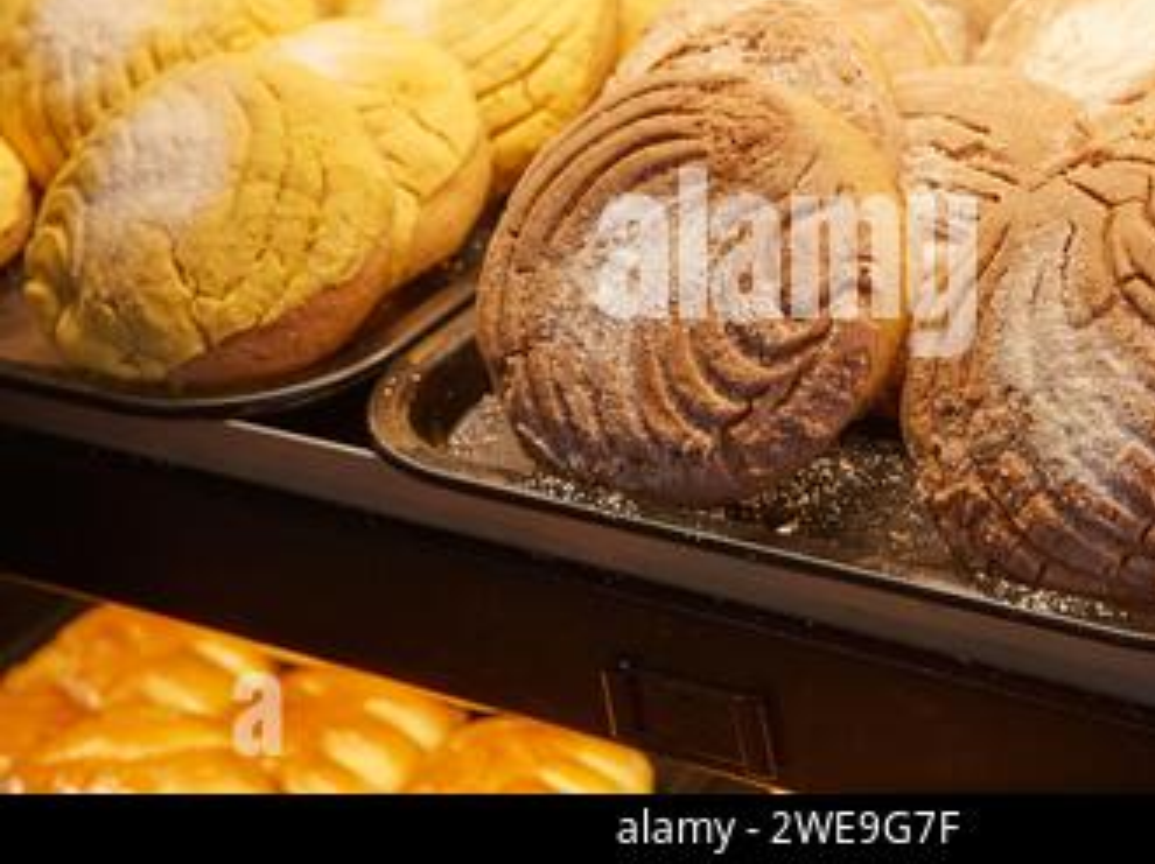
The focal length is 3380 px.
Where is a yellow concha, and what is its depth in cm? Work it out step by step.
Position in the image: (215, 229)
Endpoints: (43, 327), (369, 141)
Apparent size = sqrt((369 - 43)**2 + (327 - 141)**2) = 375 px
Real size ~ 10.5 cm
Distance from the camera = focal length * real size / apparent size = 3380 * 10.5 / 375 = 94.6 cm
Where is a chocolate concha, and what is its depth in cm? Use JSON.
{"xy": [1142, 379], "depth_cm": 80.3}
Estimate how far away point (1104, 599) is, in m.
0.811
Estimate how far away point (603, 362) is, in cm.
87.6
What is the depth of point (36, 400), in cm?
97.8
